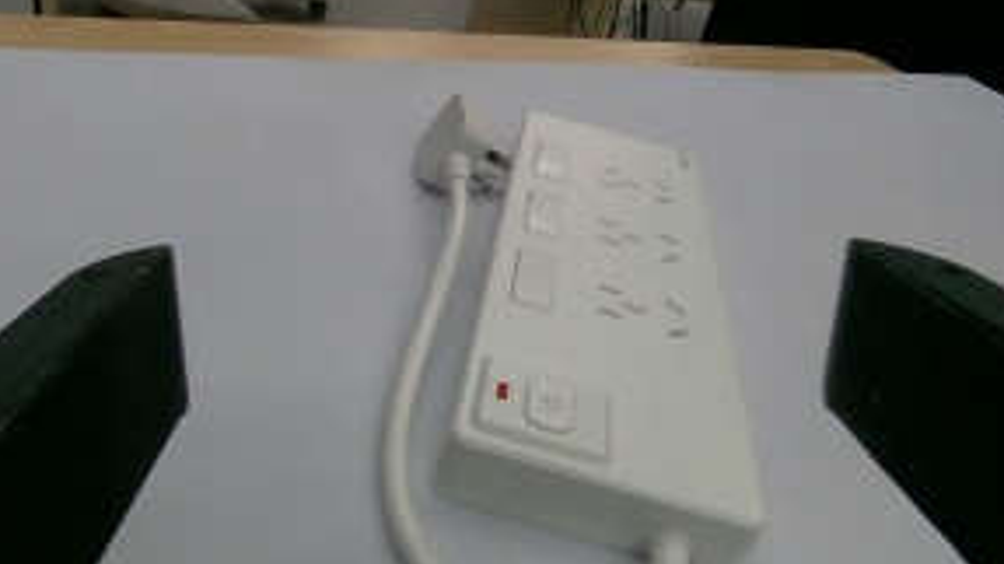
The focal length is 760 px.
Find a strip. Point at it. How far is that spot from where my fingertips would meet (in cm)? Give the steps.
Where the fingertips would meet: at (488, 285), depth ≈ 11.4 cm
Strip: at (599, 341), depth ≈ 24.1 cm
Ahead = object depth - fingertip depth = 24.1 - 11.4 = 12.7 cm
Right of the fingertips ≈ 4.6 cm
Down from the fingertips ≈ 2.6 cm
Total distance = √(ahead² + right² + down²) = √(12.7² + 4.6² + 2.6²) = 13.8 cm
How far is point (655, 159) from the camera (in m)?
0.356
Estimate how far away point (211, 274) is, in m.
0.268
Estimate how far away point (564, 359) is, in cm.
23.1
